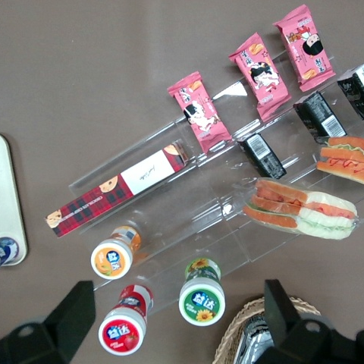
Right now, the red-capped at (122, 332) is 24.8 cm from the gripper tips.
